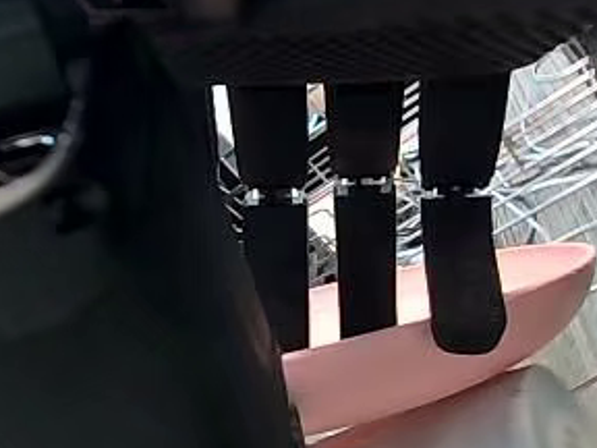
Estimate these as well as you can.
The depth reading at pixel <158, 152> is 5.2 cm.
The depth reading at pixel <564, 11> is 5.8 cm.
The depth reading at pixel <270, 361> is 6.7 cm.
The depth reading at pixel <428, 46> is 7.2 cm.
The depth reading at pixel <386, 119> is 13.9 cm.
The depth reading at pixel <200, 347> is 5.6 cm.
